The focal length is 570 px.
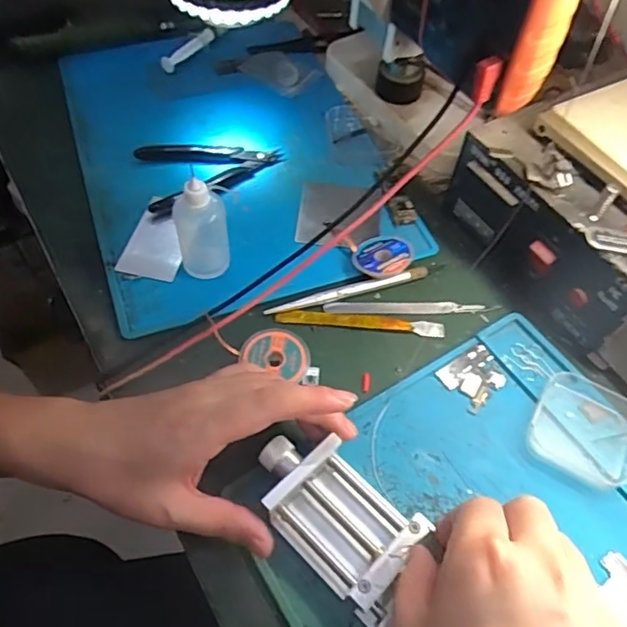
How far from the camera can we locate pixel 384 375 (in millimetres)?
386

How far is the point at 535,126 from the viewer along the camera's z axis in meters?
0.391

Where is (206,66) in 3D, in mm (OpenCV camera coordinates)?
(-109, -251, 575)

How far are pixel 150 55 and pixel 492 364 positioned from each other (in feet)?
1.455

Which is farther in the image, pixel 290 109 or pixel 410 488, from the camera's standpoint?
pixel 290 109

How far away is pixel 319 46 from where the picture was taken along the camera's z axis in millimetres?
598

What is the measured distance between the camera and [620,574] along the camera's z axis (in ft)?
1.046

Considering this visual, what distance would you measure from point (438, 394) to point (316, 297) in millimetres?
112

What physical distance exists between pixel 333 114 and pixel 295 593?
0.388 meters

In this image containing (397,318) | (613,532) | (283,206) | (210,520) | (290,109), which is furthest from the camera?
(290,109)

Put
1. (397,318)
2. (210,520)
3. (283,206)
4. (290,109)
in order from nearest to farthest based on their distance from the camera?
1. (210,520)
2. (397,318)
3. (283,206)
4. (290,109)

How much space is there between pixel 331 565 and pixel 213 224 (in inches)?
9.10

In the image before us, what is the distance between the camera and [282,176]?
1.625 feet

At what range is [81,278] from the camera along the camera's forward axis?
0.426 m

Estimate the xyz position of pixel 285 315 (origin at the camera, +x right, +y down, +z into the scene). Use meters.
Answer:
(-0.020, 0.002, 0.409)

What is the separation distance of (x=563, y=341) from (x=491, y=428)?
0.303 feet

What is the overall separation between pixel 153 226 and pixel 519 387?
1.001 ft

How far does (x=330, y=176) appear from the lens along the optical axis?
0.495 metres

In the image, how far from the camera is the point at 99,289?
41.8 cm

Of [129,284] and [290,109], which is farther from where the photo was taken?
[290,109]

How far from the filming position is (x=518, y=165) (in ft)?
1.261

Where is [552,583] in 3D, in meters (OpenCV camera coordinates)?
(0.088, 0.099, 0.208)

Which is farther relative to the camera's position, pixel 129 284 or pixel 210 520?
pixel 129 284
